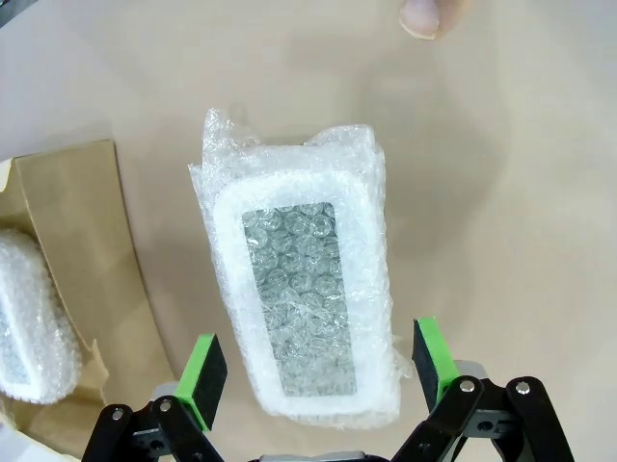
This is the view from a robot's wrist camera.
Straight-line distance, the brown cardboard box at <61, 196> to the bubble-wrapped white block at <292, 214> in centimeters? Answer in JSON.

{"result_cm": 12.4}

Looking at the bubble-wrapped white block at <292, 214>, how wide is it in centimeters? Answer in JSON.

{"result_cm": 7.7}

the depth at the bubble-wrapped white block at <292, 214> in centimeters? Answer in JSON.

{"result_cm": 14.5}

